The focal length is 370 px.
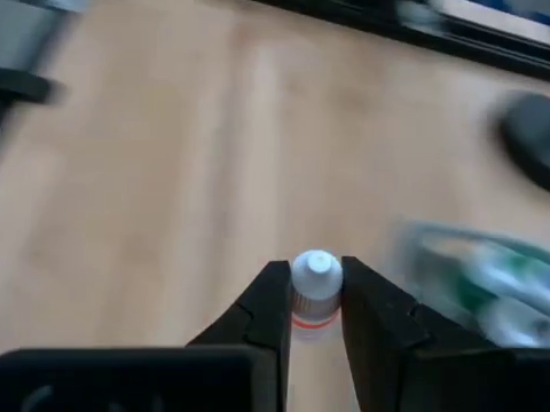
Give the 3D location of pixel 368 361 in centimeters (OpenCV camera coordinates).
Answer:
(1.9, 3.2, 7.6)

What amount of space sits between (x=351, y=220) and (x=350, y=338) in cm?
24.3

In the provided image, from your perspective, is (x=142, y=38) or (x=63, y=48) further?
(x=142, y=38)

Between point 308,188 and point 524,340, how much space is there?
19.3 cm

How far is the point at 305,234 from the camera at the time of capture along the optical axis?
30.7cm

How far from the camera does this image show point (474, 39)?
0.533m

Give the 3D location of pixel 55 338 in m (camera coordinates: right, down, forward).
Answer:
(-0.132, 0.080, 0.223)

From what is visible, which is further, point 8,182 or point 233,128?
point 233,128

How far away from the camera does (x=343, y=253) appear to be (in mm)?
306

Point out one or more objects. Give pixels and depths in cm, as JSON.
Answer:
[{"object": "little white-capped bottle", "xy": [313, 287], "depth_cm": 9.3}]

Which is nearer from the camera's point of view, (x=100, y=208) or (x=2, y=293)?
(x=2, y=293)

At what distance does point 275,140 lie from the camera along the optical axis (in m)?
0.355

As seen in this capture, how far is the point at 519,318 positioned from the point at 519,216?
0.222 meters

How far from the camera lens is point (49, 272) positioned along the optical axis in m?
0.242

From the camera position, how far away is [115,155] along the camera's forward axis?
30.2 cm

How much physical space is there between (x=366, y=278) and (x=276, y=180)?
24.5cm

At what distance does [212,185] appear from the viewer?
30.9 centimetres

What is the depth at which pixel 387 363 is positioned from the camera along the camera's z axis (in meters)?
0.066
